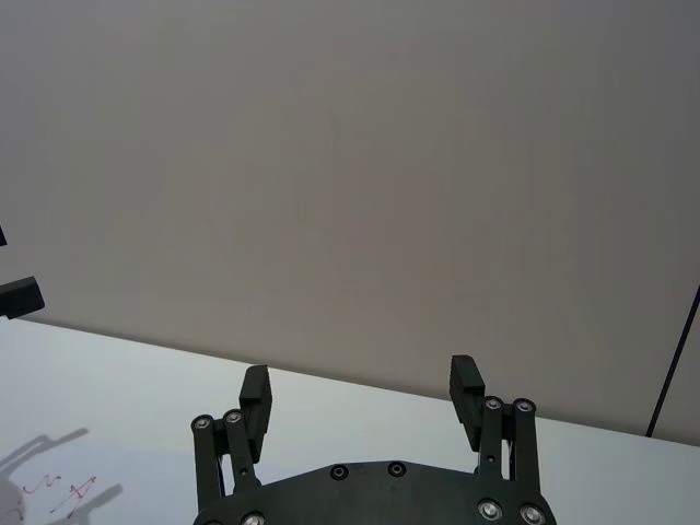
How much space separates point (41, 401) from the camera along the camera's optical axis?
1.273 feet

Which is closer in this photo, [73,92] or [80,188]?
[73,92]

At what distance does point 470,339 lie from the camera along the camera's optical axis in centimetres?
42.2

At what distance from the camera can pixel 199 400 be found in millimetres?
406

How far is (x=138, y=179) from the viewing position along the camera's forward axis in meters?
0.44

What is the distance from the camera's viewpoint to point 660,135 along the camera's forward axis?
0.33m

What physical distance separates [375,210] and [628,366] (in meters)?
0.28

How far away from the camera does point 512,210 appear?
37.2 cm

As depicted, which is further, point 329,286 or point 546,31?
point 329,286

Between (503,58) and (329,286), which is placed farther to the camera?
(329,286)

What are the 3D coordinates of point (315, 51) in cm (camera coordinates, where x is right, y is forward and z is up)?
(-3.1, 35.8, 17.7)

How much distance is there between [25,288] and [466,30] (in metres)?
0.35

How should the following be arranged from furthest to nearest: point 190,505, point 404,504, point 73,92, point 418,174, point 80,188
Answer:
point 80,188 > point 73,92 > point 418,174 > point 190,505 > point 404,504

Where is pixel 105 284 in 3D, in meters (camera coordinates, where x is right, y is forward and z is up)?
(-0.281, 0.485, -0.026)

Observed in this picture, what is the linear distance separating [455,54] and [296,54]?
0.13m

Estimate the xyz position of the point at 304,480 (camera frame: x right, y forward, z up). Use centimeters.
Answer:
(-1.1, 9.9, -5.0)

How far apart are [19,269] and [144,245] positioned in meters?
0.18

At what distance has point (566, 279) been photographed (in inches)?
15.12

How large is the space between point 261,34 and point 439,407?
1.237ft

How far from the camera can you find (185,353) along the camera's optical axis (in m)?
0.47

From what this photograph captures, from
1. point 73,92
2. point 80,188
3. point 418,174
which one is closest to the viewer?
point 418,174

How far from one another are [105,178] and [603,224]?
1.573 ft

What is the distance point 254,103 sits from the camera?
0.38 m
